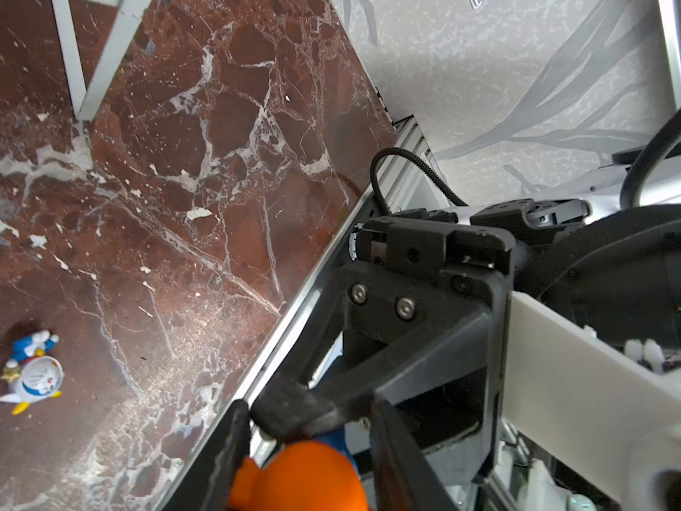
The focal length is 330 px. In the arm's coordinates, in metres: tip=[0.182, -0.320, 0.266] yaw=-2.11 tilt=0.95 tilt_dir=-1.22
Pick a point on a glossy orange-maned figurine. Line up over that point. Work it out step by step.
Glossy orange-maned figurine: pixel (307, 490)
Where the gripper would land: (307, 420)
Error right in the image ≈ -0.013 m
Error up in the image ≈ -0.007 m
Image right, in the arm's axes = (cos(yaw), sin(yaw)) = (cos(-2.11), sin(-2.11)) = (-0.513, -0.858)
Image up, in the arm's axes = (-sin(yaw), cos(yaw)) = (0.858, -0.513)
Move = error right · image right + error up · image up = -0.013 · (-0.513, -0.858) + (-0.007) · (0.858, -0.513) = (0.001, 0.015) m
Target = tip + move = (0.182, -0.320) + (0.001, 0.015) = (0.183, -0.305) m
Distance to move = √(0.001² + 0.015²) = 0.015 m
Lined up already (within 0.02 m)? 0.015 < 0.02, so yes
